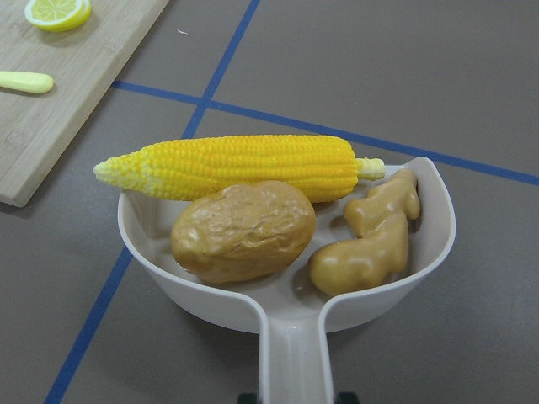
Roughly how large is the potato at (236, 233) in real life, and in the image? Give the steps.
Physical size ≈ 8.4 cm
Edge pixels: (171, 244), (315, 220)
Size in pixels = √((315 − 171)² + (244 − 220)²) = 146 px
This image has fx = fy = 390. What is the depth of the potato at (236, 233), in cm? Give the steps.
Depth = focal length × physical size ÷ size in pixels = 390 × 8.4 ÷ 146 = 22.4 cm
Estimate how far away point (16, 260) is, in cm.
29.5
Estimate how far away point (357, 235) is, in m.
0.259
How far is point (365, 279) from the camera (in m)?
0.235
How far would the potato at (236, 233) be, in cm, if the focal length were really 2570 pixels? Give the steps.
Depth = focal length × physical size ÷ size in pixels = 2570 × 8.4 ÷ 146 = 147.9 cm
